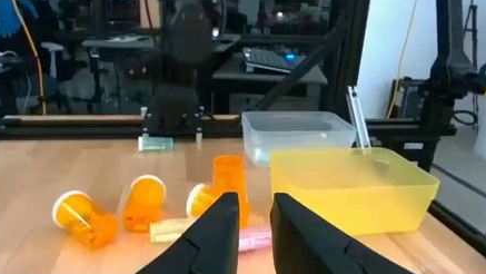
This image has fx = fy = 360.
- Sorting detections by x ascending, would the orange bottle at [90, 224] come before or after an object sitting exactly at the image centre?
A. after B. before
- B
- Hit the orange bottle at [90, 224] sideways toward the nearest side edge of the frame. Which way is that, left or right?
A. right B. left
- B
